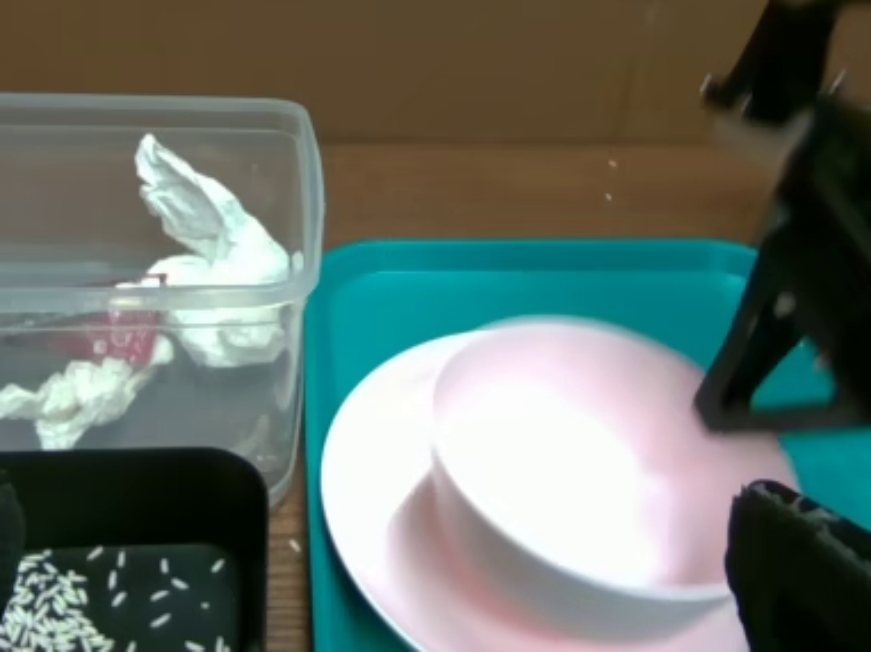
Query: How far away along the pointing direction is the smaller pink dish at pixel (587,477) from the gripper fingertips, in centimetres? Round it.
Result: 16cm
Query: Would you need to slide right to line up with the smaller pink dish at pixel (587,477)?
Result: yes
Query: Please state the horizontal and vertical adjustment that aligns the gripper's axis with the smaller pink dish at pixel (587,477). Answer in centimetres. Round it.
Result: 9cm right, then 15cm down
